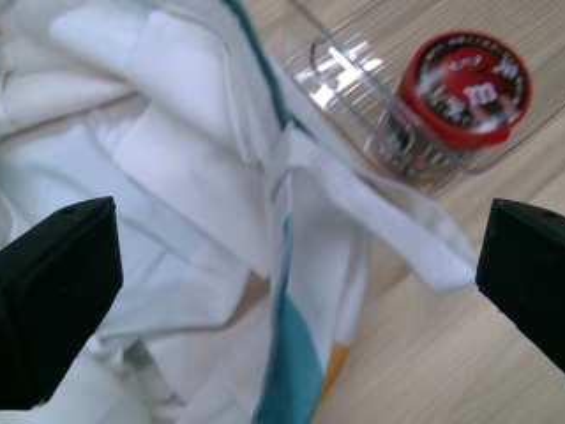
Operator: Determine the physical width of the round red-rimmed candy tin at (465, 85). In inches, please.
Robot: My estimate is 2.4 inches.
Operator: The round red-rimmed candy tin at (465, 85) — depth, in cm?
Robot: I'd estimate 19.8 centimetres.
